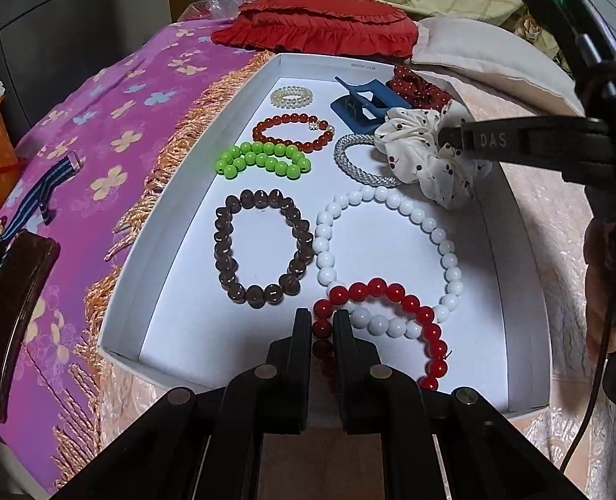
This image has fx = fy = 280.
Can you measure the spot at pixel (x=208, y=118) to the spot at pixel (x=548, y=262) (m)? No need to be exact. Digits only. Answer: 0.33
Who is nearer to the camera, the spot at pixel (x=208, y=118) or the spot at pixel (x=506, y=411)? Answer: spot at pixel (x=506, y=411)
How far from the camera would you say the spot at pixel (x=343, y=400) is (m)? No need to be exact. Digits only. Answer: 0.07
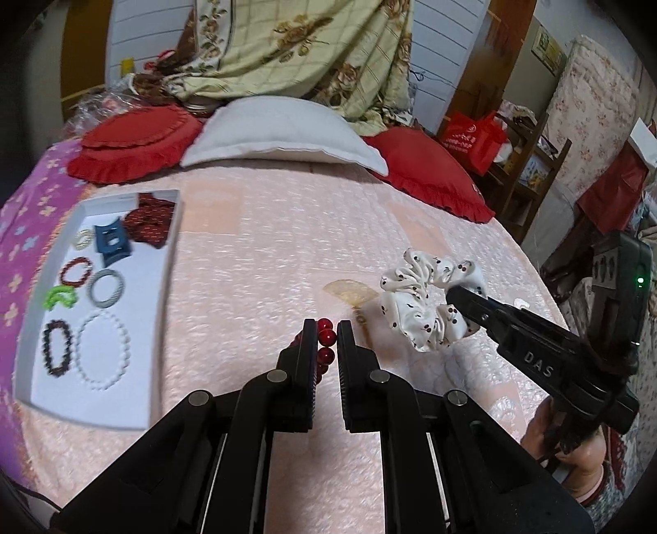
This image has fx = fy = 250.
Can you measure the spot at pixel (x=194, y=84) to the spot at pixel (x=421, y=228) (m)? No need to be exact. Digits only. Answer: 0.86
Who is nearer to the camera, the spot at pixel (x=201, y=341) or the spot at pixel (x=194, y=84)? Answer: spot at pixel (x=201, y=341)
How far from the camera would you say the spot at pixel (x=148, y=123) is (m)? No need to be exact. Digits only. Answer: 0.38
